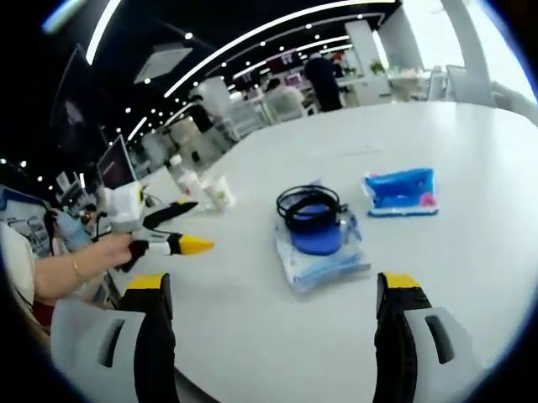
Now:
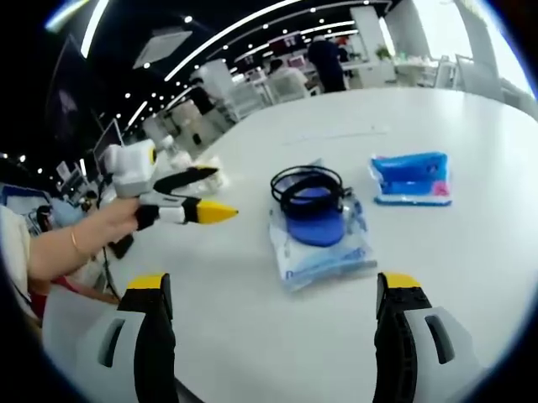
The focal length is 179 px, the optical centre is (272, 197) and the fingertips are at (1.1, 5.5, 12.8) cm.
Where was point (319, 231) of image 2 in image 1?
[320, 242]
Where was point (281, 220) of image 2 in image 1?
[286, 234]
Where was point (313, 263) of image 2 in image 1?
[316, 269]
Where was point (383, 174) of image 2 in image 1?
[376, 190]
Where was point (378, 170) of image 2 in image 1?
[371, 187]
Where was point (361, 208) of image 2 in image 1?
[356, 221]
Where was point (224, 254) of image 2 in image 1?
[234, 266]
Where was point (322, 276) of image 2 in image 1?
[324, 279]
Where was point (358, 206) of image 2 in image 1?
[353, 220]
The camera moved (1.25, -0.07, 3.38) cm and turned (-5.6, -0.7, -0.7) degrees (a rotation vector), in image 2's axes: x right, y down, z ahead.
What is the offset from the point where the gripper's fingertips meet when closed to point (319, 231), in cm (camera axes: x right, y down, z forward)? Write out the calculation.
Match in image 1: (320, 242)
Lens distortion: small
Without the rotation = (320, 242) rotated by (5.6, 0.7, 0.7) degrees = (321, 224)
Disparity in y = 224 - 231 = -7 px, too small to triangulate
Depth by eye ≈ 21.6 cm
Right of the camera ≈ 5.8 cm
Down from the camera ≈ 4.2 cm
From the fingertips = (right, down, depth) - fingertips = (5.8, 4.2, 21.6) - (1.1, 5.5, 12.8) = (4.7, -1.3, 8.8) cm
Would the fingertips close on that exact spot? no
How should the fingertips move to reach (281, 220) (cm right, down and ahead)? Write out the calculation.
Match in image 1: (286, 234)
Lens distortion: small
Without the rotation = (286, 234) rotated by (5.6, 0.7, 0.7) degrees = (288, 216)
Disparity in x = 288 - 281 = 7 px, too small to triangulate
Depth by eye ≈ 25.9 cm
Right of the camera = (x - centre x) * depth / focal length = (281 - 272) * 25.9 / 179 = 1.3 cm
Down from the camera = (y - centre y) * depth / focal length = (220 - 197) * 25.9 / 179 = 3.3 cm
From the fingertips = (right, down, depth) - fingertips = (1.3, 3.3, 25.9) - (1.1, 5.5, 12.8) = (0.2, -2.2, 13.1) cm
Would the fingertips close on that exact spot? no
